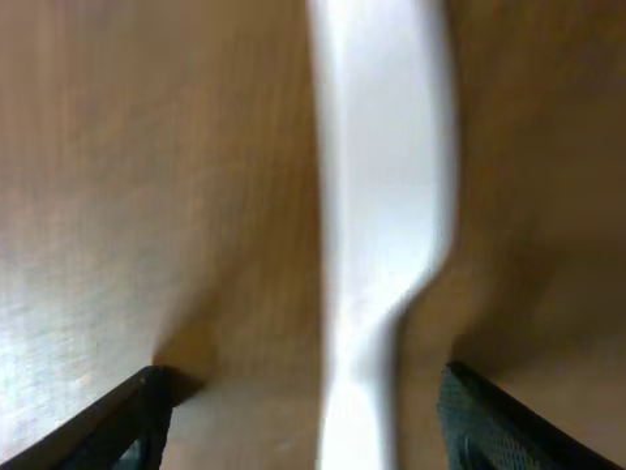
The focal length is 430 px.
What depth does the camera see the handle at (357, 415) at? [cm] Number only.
10.0

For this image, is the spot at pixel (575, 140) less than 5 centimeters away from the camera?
no

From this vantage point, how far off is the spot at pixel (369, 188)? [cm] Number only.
8.2

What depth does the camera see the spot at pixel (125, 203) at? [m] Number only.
0.081

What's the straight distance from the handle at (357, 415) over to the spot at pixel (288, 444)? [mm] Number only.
18

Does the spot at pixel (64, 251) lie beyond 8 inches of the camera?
no

